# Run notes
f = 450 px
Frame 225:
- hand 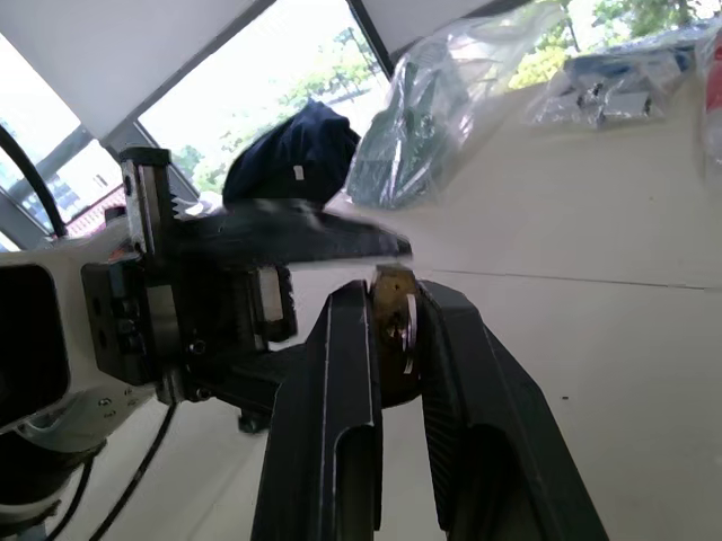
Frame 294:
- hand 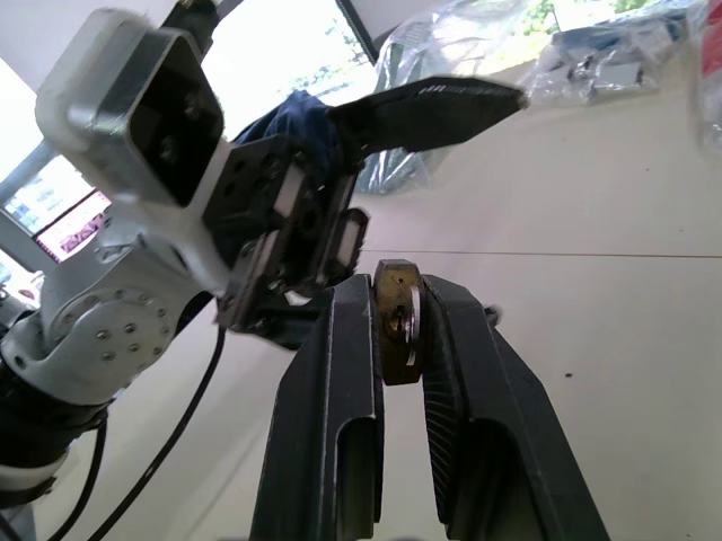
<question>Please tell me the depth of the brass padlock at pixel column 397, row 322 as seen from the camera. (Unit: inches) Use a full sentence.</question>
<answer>Seen from the camera, the brass padlock at pixel column 397, row 322 lies at a depth of 3.5 inches.</answer>
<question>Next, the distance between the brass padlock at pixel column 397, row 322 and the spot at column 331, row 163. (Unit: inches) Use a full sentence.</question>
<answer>In the real scene, the brass padlock at pixel column 397, row 322 and the spot at column 331, row 163 are separated by 4.1 inches, point to point.</answer>
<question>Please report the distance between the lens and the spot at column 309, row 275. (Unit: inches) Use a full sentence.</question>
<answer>Looking through the camera, the spot at column 309, row 275 is about 6.6 inches away.</answer>
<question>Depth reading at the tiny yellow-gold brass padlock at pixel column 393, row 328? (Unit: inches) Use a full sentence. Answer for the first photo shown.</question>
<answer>The depth of the tiny yellow-gold brass padlock at pixel column 393, row 328 is 3.4 inches.</answer>
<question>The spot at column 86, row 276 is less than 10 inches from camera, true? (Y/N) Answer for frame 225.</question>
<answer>Y</answer>
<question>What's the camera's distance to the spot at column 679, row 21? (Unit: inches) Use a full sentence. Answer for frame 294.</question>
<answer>From the lens, the spot at column 679, row 21 is about 14.8 inches away.</answer>
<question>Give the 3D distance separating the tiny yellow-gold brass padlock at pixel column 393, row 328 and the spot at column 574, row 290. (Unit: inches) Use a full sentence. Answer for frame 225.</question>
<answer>From the tiny yellow-gold brass padlock at pixel column 393, row 328 to the spot at column 574, row 290 it is 9.5 inches.</answer>
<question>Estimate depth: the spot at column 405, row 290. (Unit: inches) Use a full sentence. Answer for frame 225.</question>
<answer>Along the camera's viewing axis, the spot at column 405, row 290 is 3.5 inches out.</answer>
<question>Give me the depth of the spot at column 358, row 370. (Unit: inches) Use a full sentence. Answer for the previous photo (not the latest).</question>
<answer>The camera depth at the spot at column 358, row 370 is 2.6 inches.</answer>
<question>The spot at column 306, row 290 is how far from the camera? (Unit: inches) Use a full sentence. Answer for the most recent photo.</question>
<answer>The camera's distance to the spot at column 306, row 290 comes out to 6.5 inches.</answer>
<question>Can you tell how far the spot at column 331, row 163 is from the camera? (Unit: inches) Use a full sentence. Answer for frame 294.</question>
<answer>From where the picture was taken, the spot at column 331, row 163 is about 6.9 inches away.</answer>
